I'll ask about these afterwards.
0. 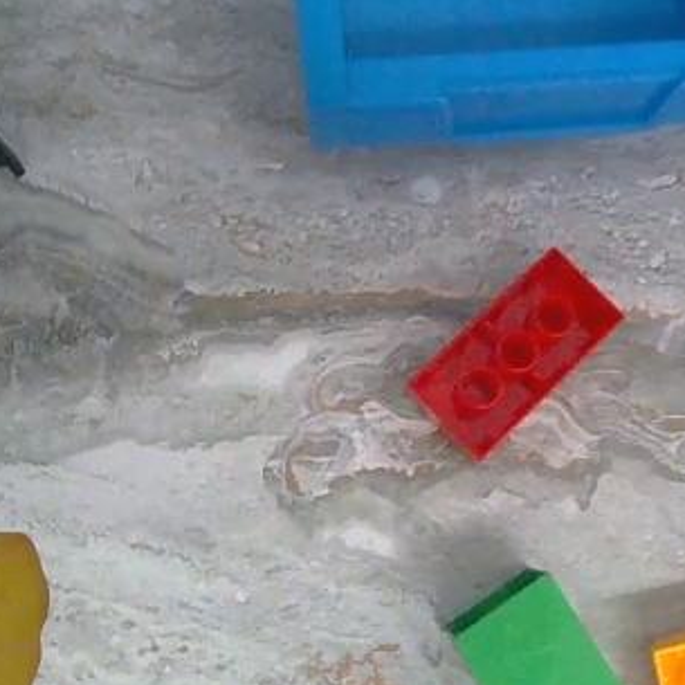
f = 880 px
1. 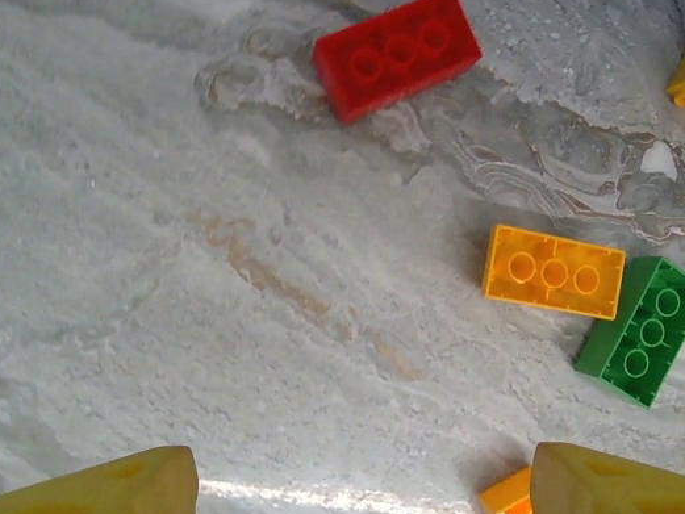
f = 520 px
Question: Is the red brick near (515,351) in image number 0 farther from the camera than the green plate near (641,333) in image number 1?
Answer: yes

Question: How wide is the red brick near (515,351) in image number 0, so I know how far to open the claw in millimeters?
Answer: 31 mm

